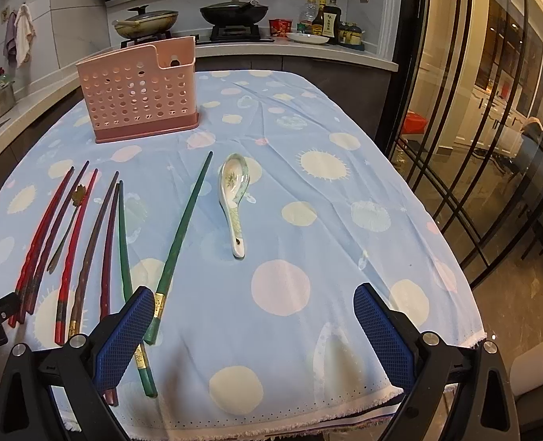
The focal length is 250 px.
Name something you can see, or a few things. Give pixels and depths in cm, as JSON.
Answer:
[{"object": "green chopsticks", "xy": [182, 231], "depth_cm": 21.4}, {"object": "table", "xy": [333, 199], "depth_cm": 26.0}, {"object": "white ceramic soup spoon", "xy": [234, 199], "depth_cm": 24.6}, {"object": "pink perforated utensil holder", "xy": [138, 96], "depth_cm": 28.8}]

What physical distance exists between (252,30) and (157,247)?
3.671 feet

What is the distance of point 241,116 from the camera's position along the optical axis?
1.268 ft

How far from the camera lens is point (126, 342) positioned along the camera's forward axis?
7.4 centimetres

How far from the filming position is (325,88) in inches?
36.03

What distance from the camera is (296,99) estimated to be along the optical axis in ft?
1.542

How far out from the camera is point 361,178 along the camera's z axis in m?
0.294

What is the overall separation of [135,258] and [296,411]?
176 mm

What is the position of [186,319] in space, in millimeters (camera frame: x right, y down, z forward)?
(-60, 71, 160)

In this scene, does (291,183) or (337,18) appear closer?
(291,183)

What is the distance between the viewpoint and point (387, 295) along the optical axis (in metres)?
0.185

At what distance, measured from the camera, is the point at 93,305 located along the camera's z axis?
0.152 metres

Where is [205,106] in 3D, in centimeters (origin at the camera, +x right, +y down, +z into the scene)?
(-12.0, -21.2, 41.3)

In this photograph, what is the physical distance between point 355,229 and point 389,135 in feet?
3.644

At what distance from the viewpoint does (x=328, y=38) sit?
88.0 centimetres

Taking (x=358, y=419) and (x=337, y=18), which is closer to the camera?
(x=358, y=419)

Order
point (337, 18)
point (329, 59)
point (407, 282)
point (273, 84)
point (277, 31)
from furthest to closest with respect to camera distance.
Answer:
point (277, 31), point (337, 18), point (329, 59), point (273, 84), point (407, 282)

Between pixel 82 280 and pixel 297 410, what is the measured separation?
0.199 metres
